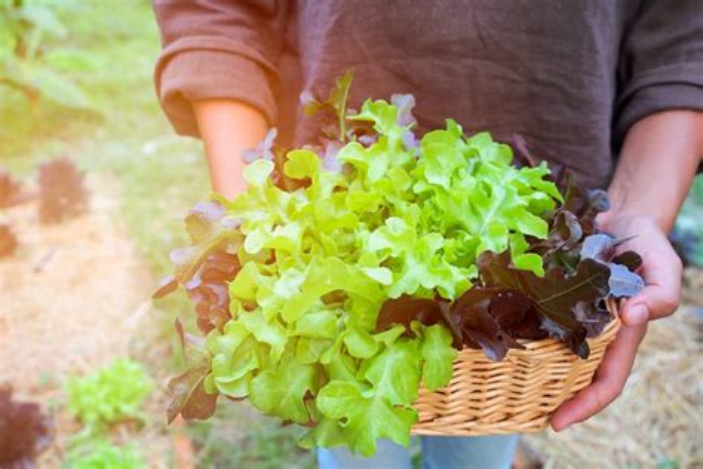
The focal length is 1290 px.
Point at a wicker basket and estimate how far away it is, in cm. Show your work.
Position in the image: (509, 388)
Edge pixels: (413, 428), (614, 337)
Span in pixels = √((614 − 413)² + (428 − 337)²) = 221 px
Physical span ≈ 18.5 cm
Depth = focal length × physical span ÷ span in pixels = 1290 × 18.5 ÷ 221 = 108.0 cm
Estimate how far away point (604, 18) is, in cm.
123.5
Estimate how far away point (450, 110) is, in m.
1.244
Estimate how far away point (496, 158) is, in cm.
113.9
